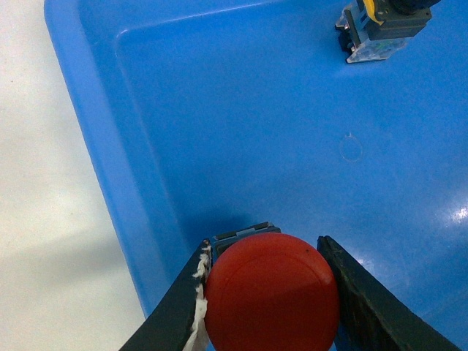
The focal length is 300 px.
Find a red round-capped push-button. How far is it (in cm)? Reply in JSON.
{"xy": [272, 292], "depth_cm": 7.7}
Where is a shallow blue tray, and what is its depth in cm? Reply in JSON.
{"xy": [227, 116], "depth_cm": 16.5}
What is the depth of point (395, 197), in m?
0.180
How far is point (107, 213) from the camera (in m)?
0.145
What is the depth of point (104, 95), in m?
0.127
